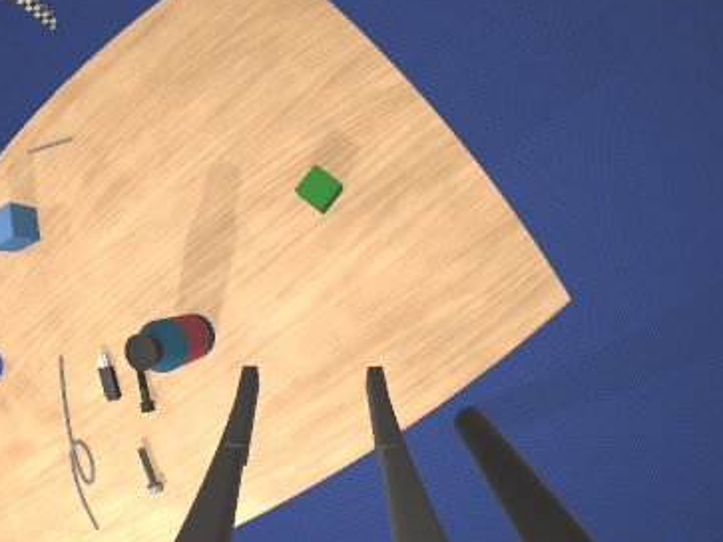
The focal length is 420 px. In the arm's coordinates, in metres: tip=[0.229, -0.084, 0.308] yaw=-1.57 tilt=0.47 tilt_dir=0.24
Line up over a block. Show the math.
Block: at (319, 188)
Where the gripper would land: (347, 313)
Offset right in the picture ≈ -0.024 m
Offset up in the picture ≈ 0.115 m
Picture right, in the arm's axes = (cos(yaw), sin(yaw)) = (cos(-1.57), sin(-1.57)) = (0.001, -1.000)
Picture up, in the arm's axes = (-sin(yaw), cos(yaw)) = (1.000, 0.001)
Move = offset right × picture right + offset up × picture up = -0.024 × (0.001, -1.000) + 0.115 × (1.000, 0.001) = (0.115, 0.024) m
Goal = tip + move = (0.229, -0.084) + (0.115, 0.024) = (0.344, -0.060) m
Distance to move = √(0.115² + 0.024²) = 0.117 m
Lined up already (within 0.02 m)? 0.117 ≥ 0.02, so no
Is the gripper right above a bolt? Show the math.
Bolt: at (144, 391)
Where the gripper would land: (347, 313)
Offset right in the picture ≈ -0.213 m
Offset up in the picture ≈ -0.089 m
Picture right, in the arm's axes = (cos(yaw), sin(yaw)) = (cos(-1.57), sin(-1.57)) = (0.001, -1.000)
Picture up, in the arm's axes = (-sin(yaw), cos(yaw)) = (1.000, 0.001)
Move = offset right × picture right + offset up × picture up = -0.213 × (0.001, -1.000) + (-0.089) × (1.000, 0.001) = (-0.089, 0.213) m
Goal = tip + move = (0.229, -0.084) + (-0.089, 0.213) = (0.140, 0.129) m
Distance to move = √((-0.089)² + 0.213²) = 0.231 m
Lined up (within 0.02 m)? 0.231 ≥ 0.02, so no
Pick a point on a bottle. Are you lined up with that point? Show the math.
Bottle: at (170, 343)
Where the gripper would land: (347, 313)
Offset right in the picture ≈ -0.140 m
Offset up in the picture ≈ -0.021 m
Picture right, in the arm's axes = (cos(yaw), sin(yaw)) = (cos(-1.57), sin(-1.57)) = (0.001, -1.000)
Picture up, in the arm's axes = (-sin(yaw), cos(yaw)) = (1.000, 0.001)
Move = offset right × picture right + offset up × picture up = -0.140 × (0.001, -1.000) + (-0.021) × (1.000, 0.001) = (-0.021, 0.140) m
Goal = tip + move = (0.229, -0.084) + (-0.021, 0.140) = (0.208, 0.056) m
Distance to move = √((-0.021)² + 0.140²) = 0.142 m
Lined up (within 0.02 m)? 0.142 ≥ 0.02, so no
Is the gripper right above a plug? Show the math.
Plug: at (108, 377)
Where the gripper would land: (347, 313)
Offset right in the picture ≈ -0.259 m
Offset up in the picture ≈ -0.078 m
Picture right, in the arm's axes = (cos(yaw), sin(yaw)) = (cos(-1.57), sin(-1.57)) = (0.001, -1.000)
Picture up, in the arm's axes = (-sin(yaw), cos(yaw)) = (1.000, 0.001)
Move = offset right × picture right + offset up × picture up = -0.259 × (0.001, -1.000) + (-0.078) × (1.000, 0.001) = (-0.078, 0.259) m
Goal = tip + move = (0.229, -0.084) + (-0.078, 0.259) = (0.151, 0.175) m
Distance to move = √((-0.078)² + 0.259²) = 0.270 m
Lined up (within 0.02 m)? 0.270 ≥ 0.02, so no
